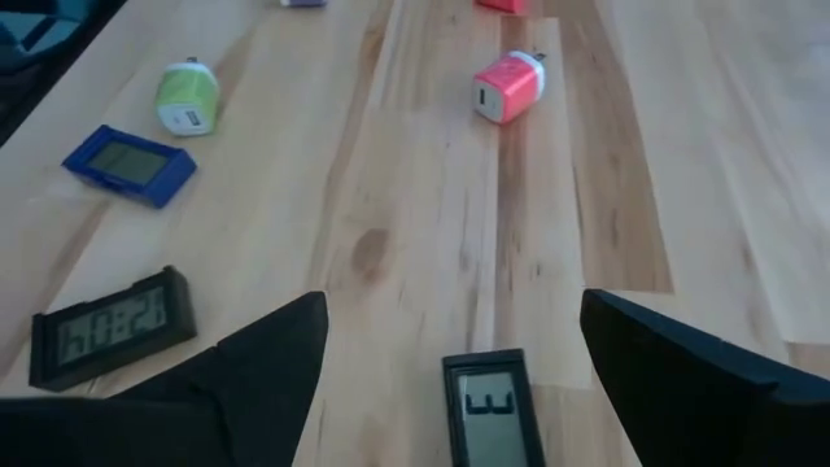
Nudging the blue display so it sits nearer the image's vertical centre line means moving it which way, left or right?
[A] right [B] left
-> [A]
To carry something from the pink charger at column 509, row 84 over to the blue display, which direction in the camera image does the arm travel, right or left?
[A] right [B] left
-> [B]
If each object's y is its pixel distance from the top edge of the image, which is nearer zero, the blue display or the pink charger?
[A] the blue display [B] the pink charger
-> [B]
